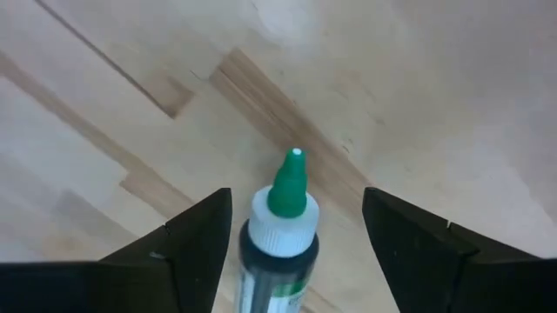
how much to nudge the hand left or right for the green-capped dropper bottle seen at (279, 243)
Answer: left 1.0 cm
